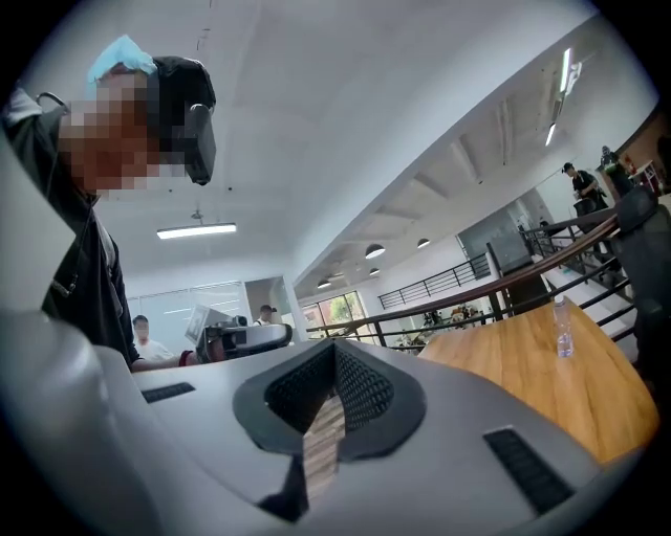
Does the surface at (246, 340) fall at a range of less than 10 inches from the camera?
Yep.
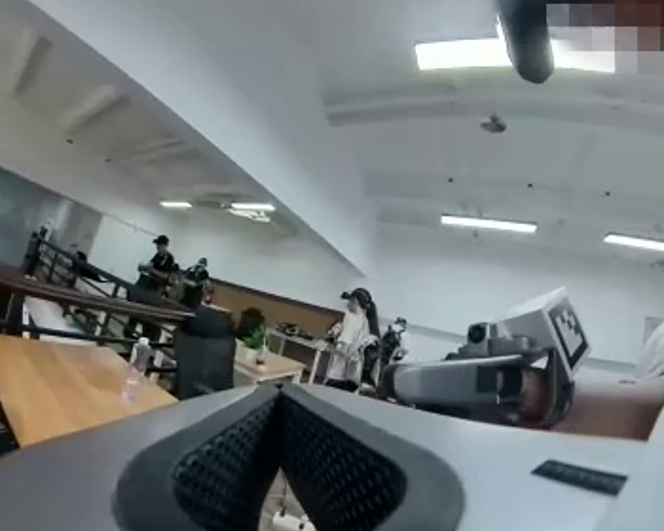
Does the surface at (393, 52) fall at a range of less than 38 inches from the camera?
Nope.
